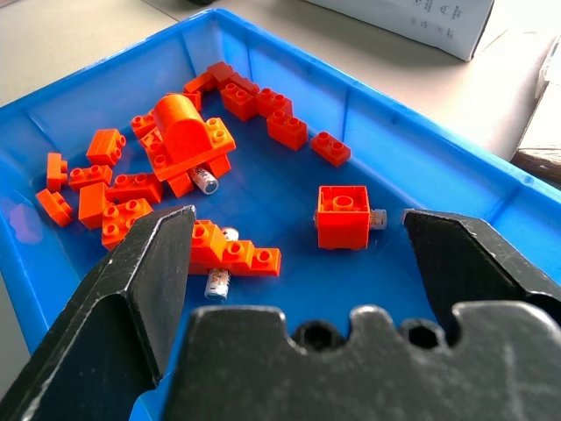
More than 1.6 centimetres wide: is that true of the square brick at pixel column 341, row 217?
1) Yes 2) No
1) Yes
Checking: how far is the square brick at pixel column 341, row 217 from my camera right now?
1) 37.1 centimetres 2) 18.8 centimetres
2) 18.8 centimetres
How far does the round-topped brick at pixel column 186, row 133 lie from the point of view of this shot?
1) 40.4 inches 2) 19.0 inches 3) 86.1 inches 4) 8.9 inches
4) 8.9 inches
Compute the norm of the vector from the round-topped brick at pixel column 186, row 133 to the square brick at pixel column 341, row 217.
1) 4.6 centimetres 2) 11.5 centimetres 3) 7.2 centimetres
2) 11.5 centimetres
